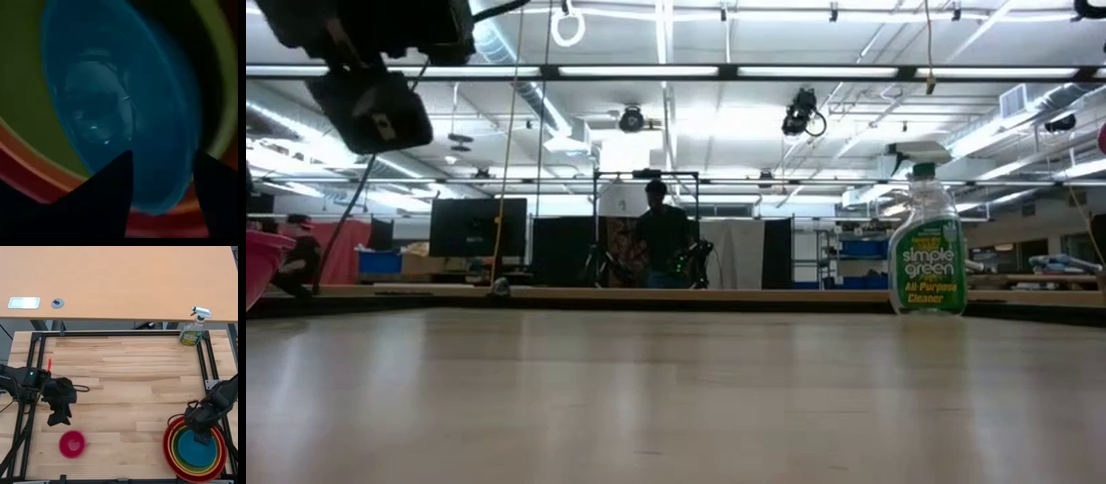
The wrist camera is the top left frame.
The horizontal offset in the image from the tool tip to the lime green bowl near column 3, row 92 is 116 mm to the left.
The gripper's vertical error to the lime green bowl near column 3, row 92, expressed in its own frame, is 18 mm up.
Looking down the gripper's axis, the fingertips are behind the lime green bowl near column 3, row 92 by 62 mm.
